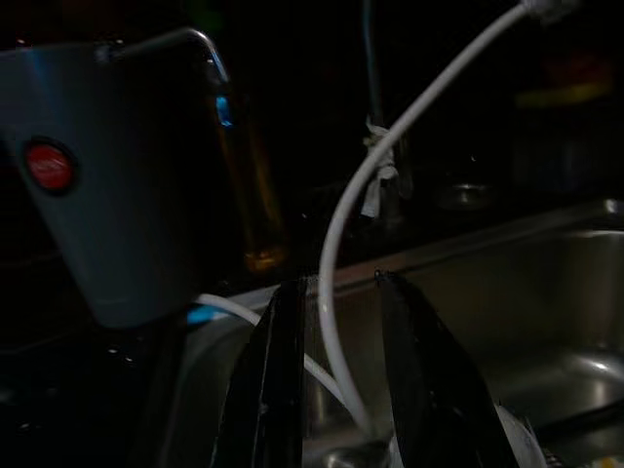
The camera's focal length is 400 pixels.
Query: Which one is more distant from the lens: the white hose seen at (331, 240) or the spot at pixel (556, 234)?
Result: spot at pixel (556, 234)
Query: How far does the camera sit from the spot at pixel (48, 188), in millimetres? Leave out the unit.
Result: 315
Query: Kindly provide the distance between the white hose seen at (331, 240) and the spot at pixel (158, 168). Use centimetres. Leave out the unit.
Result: 17.1
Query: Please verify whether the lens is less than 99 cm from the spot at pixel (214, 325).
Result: yes
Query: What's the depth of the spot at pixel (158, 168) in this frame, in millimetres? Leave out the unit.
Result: 351
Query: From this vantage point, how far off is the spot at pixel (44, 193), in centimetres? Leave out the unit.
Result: 31.8
